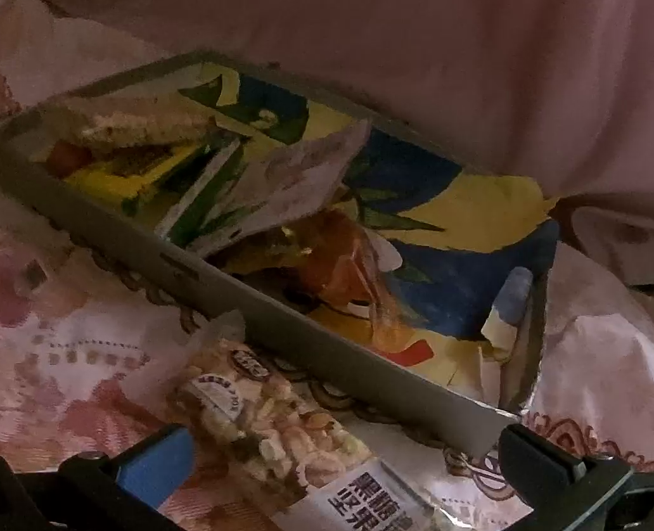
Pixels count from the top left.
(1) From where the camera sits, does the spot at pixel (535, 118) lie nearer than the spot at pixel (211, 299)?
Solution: no
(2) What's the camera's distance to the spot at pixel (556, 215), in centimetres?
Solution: 44.0 cm
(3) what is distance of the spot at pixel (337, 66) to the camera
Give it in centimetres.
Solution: 49.3 cm
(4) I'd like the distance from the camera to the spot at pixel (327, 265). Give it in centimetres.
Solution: 22.6 cm
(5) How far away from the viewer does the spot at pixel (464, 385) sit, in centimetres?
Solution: 22.7 cm
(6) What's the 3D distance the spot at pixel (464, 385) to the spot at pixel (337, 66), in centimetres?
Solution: 39.1 cm
